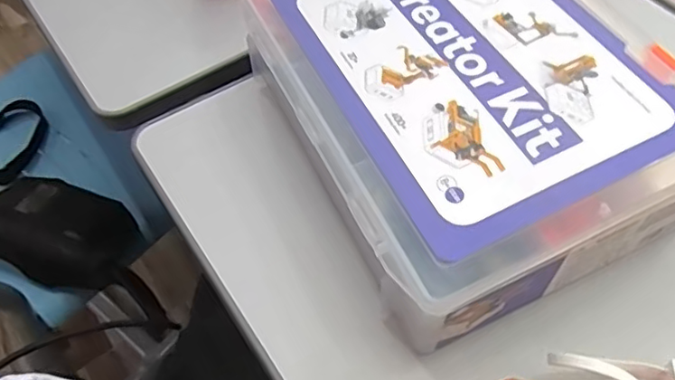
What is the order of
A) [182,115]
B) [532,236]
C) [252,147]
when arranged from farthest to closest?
[252,147], [182,115], [532,236]

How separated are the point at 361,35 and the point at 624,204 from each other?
0.657ft

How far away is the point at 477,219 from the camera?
32.2 cm

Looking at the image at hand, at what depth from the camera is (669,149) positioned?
33.7 centimetres

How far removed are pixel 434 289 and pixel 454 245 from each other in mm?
27

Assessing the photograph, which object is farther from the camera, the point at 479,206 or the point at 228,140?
the point at 228,140

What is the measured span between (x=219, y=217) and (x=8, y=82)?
415 mm

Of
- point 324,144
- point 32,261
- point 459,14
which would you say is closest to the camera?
point 324,144

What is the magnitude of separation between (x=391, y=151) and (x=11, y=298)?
17.79 inches

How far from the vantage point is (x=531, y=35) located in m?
0.39

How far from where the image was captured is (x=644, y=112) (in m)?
0.35

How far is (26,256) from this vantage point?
636 mm

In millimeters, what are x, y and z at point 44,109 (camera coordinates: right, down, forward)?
(-387, -108, 789)

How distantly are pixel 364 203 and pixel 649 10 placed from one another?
39.5cm

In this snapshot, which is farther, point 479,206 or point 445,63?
point 445,63

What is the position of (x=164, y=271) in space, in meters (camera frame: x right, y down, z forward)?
(-0.298, 0.140, 1.042)

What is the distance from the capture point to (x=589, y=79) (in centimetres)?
36.9

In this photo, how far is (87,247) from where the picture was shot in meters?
0.64

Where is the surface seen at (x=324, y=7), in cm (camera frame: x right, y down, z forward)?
(-0.9, -13.2, 41.7)

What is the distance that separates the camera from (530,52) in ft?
1.26

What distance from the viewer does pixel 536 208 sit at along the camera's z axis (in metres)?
0.32

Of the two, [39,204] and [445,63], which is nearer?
[445,63]

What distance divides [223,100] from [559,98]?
26.0cm
